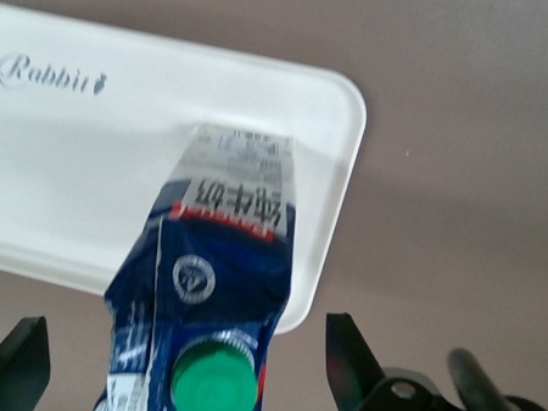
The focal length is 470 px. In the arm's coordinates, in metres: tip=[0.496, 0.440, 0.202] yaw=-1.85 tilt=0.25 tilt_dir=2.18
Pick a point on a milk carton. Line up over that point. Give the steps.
Milk carton: at (210, 283)
Spot straight below the gripper: (187, 322)
Error right in the picture ~ 0.004 m
Error up in the picture ~ 0.006 m
Picture right, in the arm's axes = (cos(yaw), sin(yaw)) = (cos(-1.85), sin(-1.85)) = (-0.276, -0.961)
Picture up, in the arm's axes = (-sin(yaw), cos(yaw)) = (0.961, -0.276)
Move = error right * picture right + error up * picture up = 0.004 * (-0.276, -0.961) + 0.006 * (0.961, -0.276) = (0.005, -0.005) m
Goal = tip + move = (0.496, 0.440) + (0.005, -0.005) = (0.501, 0.435) m
Length of the move = sqrt(0.005**2 + (-0.005)**2) = 0.007 m
Lined up already (within 0.02 m)? 0.007 < 0.02, so yes
